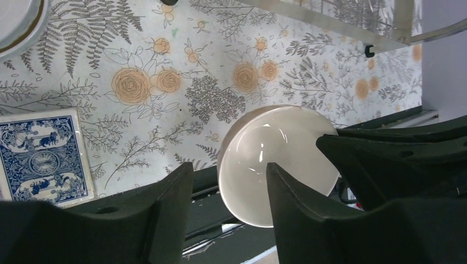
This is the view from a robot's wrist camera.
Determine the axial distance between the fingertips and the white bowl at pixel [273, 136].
The white bowl at pixel [273, 136]: 7 cm.
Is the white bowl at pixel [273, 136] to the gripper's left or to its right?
Pretty sure it's right.
